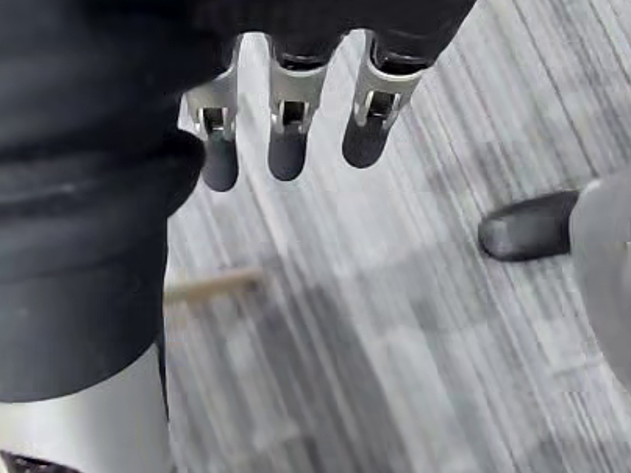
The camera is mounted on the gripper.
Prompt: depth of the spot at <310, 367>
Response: Roughly 63 centimeters from the viewpoint.

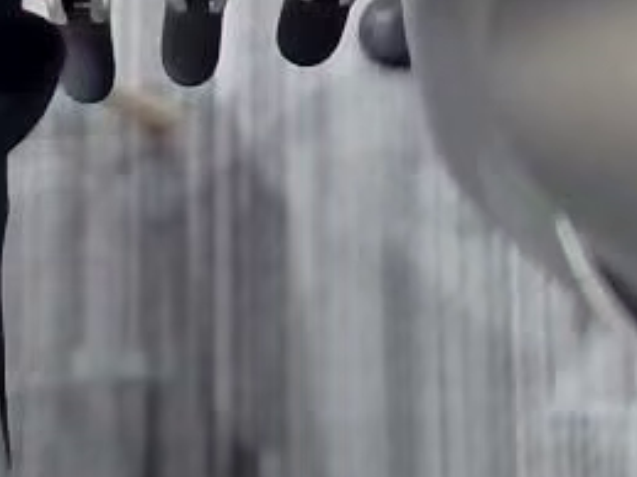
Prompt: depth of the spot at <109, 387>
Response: Roughly 65 centimeters from the viewpoint.

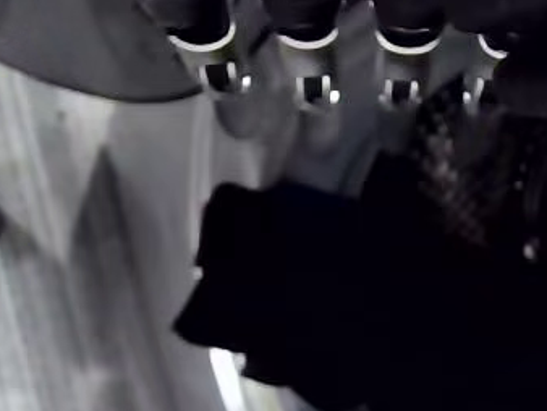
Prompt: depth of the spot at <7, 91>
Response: Roughly 60 centimeters from the viewpoint.

